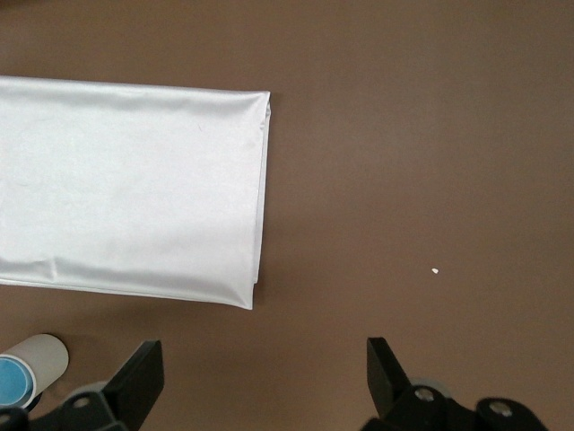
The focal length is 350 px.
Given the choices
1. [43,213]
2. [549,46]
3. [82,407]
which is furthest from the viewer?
[43,213]

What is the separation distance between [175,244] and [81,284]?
17.9cm

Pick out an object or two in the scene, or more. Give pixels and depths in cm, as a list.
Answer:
- table (264, 372): 59.8 cm

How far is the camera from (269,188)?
22.31 inches

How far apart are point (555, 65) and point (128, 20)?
0.67m

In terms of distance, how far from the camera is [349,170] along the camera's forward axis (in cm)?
55.7

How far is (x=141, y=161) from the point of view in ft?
1.87

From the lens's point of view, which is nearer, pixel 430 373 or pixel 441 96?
pixel 441 96

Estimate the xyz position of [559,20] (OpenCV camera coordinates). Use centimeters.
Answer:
(40.5, -29.5, 51.8)

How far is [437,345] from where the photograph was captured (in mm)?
576

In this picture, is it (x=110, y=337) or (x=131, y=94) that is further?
(x=110, y=337)

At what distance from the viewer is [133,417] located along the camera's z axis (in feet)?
0.40

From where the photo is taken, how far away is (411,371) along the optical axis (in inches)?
22.96

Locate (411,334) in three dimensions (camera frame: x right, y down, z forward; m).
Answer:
(0.204, 0.196, 0.577)

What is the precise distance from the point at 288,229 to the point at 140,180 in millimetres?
258

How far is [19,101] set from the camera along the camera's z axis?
569 millimetres

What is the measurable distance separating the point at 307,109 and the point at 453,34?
251 mm

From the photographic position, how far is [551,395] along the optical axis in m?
0.57
